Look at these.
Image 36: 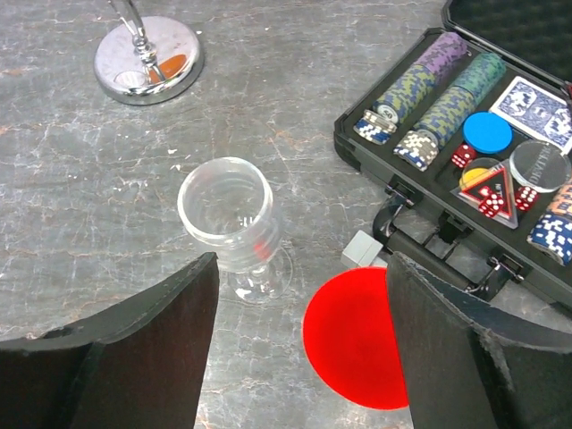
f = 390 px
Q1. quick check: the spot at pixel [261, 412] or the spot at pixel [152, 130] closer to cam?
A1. spot at pixel [261, 412]

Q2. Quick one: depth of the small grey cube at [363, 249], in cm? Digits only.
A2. 38.1

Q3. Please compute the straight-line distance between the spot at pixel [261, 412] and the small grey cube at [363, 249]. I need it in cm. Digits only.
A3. 18.0

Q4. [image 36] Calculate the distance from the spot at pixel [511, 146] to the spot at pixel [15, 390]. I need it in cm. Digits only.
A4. 44.6

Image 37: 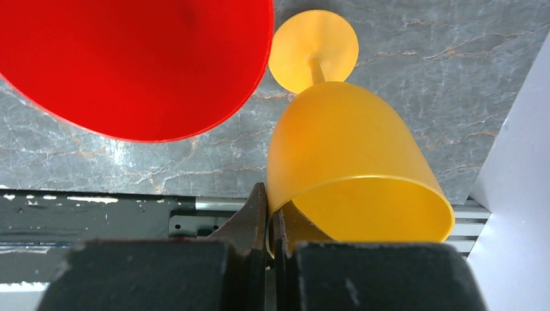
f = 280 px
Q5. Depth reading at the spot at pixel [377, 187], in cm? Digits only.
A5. 15.2

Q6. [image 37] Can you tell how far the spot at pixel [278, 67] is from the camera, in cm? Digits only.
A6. 23.4

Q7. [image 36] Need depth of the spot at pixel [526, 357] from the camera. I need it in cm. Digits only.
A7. 5.3

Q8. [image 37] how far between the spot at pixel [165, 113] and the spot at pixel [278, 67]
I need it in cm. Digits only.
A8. 14.4

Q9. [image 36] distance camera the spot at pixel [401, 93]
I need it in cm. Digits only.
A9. 41.2

